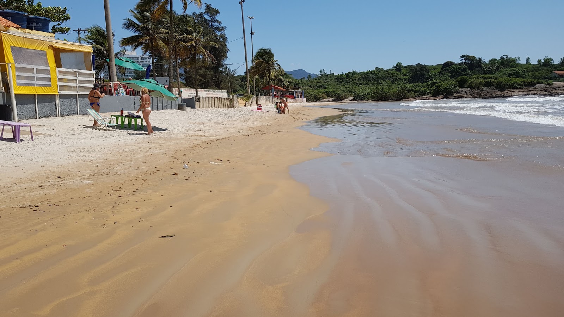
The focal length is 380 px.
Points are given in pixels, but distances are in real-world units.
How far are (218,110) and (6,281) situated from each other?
19.9 meters

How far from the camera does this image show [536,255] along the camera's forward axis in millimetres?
3186

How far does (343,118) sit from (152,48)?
1777cm

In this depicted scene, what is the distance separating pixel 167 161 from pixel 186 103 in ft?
52.6

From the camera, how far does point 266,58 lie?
174 feet

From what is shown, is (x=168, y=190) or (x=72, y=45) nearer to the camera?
(x=168, y=190)

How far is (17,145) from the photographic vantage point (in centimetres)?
778

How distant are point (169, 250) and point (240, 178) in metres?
2.86

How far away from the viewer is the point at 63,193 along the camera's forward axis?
4.85 meters

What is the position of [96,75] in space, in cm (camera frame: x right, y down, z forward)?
(-1454, -652, 2942)

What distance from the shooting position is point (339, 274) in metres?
2.92

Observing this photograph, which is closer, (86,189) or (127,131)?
(86,189)

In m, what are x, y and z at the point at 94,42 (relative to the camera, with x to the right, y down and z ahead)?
(-14.39, -8.97, 28.97)

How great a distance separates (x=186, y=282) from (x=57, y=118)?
40.7 feet

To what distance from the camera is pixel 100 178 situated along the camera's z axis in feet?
18.8

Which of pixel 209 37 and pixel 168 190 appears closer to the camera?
pixel 168 190

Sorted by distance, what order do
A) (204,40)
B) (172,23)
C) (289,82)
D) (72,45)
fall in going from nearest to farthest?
1. (72,45)
2. (172,23)
3. (204,40)
4. (289,82)

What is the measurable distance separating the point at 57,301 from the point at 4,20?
1326 centimetres

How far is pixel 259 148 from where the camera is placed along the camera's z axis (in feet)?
31.5

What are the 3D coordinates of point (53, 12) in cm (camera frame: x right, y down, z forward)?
(-1464, -934, 2411)

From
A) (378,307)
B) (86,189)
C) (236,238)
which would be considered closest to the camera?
(378,307)

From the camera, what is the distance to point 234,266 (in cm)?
299

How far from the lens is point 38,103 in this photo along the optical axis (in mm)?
12484
